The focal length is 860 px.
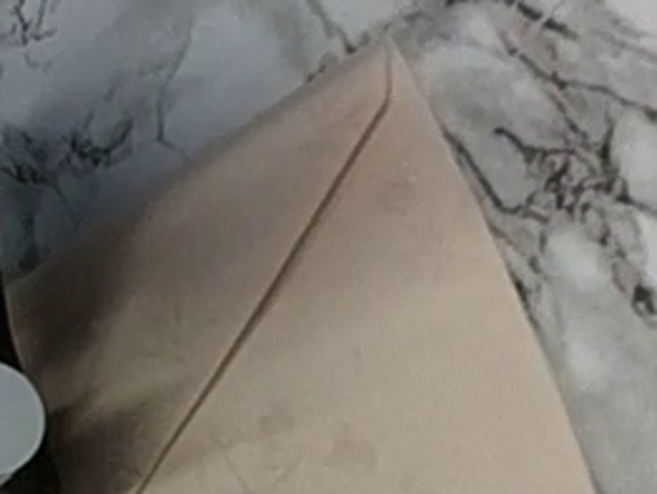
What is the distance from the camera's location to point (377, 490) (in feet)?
0.43

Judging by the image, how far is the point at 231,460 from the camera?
145 millimetres

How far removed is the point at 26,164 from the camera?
20.4 cm

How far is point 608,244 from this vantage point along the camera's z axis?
12.9 cm

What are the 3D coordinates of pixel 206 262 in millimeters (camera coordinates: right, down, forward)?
(-23, 3, 163)

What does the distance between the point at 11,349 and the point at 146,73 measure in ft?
0.25

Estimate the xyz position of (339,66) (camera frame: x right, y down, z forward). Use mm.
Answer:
(3, -35, 166)

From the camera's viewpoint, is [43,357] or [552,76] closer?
[552,76]

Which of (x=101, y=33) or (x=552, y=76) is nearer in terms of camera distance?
(x=552, y=76)

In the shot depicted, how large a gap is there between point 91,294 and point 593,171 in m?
0.10

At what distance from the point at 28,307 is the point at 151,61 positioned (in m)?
0.06

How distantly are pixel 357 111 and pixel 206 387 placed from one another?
0.06m

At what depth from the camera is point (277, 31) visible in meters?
0.18

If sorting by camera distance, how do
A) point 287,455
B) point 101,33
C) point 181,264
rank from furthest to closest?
1. point 101,33
2. point 181,264
3. point 287,455

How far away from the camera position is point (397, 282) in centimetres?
14.3

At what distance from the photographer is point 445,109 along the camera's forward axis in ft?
0.50

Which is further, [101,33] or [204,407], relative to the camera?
[101,33]

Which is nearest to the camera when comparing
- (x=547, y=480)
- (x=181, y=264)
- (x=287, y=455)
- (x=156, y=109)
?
(x=547, y=480)

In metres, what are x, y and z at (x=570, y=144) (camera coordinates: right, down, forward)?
(0.040, -0.017, 0.138)

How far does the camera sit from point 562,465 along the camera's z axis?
120mm

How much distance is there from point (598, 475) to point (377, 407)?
3.7 centimetres

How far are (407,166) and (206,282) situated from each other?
1.71 inches

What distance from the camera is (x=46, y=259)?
0.613 feet
